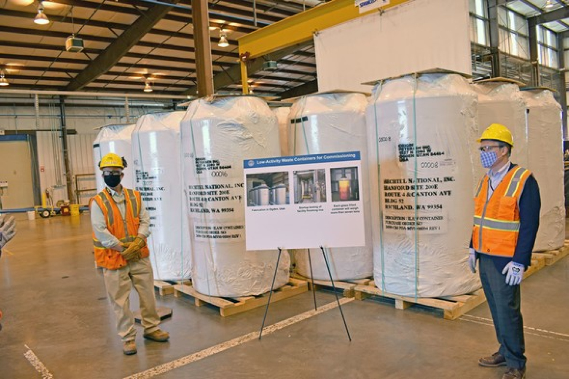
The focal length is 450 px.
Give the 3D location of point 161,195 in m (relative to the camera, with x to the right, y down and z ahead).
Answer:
(-1.44, 0.07, 5.26)

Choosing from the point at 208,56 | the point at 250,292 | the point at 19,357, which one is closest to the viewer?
the point at 19,357

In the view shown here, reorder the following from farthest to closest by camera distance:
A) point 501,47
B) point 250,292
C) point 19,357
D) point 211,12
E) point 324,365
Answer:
point 501,47 > point 211,12 > point 250,292 > point 19,357 > point 324,365

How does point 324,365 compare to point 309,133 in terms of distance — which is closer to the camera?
point 324,365

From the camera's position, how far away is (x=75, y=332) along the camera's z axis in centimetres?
418

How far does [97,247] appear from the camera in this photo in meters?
3.55

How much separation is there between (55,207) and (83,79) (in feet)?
16.5

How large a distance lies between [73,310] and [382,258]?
3.37 metres

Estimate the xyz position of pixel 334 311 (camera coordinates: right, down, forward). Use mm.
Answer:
(473, 1143, 4207)

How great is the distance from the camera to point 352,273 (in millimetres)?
4691

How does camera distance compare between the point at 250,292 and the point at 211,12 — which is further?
the point at 211,12

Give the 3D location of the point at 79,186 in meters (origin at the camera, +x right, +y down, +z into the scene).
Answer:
(-9.00, -0.13, 19.64)

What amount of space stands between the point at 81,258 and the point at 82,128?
1355cm

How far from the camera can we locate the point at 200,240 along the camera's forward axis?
446cm

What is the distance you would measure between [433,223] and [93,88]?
57.8ft

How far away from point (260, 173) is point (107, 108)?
18.5 m

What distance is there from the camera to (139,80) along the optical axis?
17.8 meters

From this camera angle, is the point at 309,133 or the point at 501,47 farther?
the point at 501,47

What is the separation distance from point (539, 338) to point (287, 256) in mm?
2416

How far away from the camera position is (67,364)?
11.5 ft

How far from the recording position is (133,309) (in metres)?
4.90

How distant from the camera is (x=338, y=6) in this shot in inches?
295

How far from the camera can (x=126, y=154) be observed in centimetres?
600
